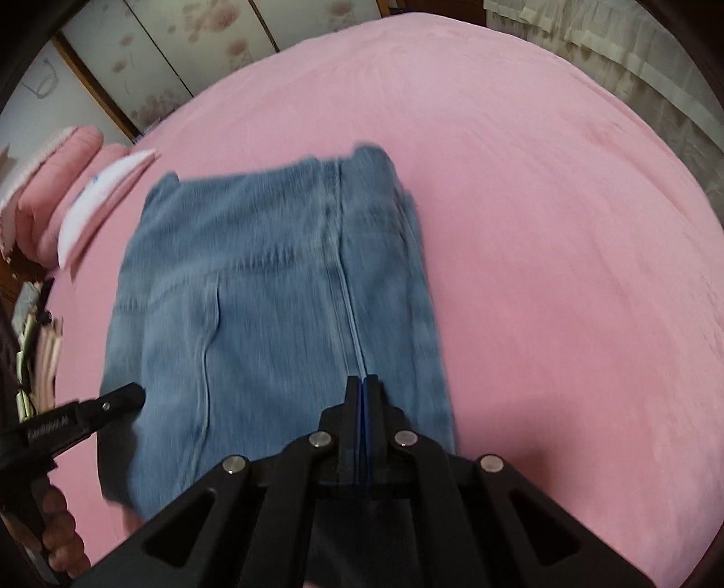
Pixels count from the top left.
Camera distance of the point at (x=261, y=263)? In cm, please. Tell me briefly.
From the lens, the point at (x=261, y=263) is about 15.2 centimeters away.

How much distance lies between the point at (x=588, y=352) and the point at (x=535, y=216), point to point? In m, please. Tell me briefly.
The real-world distance between the point at (x=588, y=352) and the point at (x=535, y=216) is approximately 0.081 meters.

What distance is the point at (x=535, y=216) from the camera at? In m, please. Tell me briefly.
From where the picture was taken, the point at (x=535, y=216) is about 0.129 meters away.

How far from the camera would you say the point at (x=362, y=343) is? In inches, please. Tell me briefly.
Relative to the camera, the point at (x=362, y=343) sits at a depth of 4.8 inches.

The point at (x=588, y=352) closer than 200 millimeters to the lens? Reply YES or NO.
YES

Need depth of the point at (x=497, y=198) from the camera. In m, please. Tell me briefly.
From the viewpoint of this photo, the point at (x=497, y=198) is 0.141 meters away.

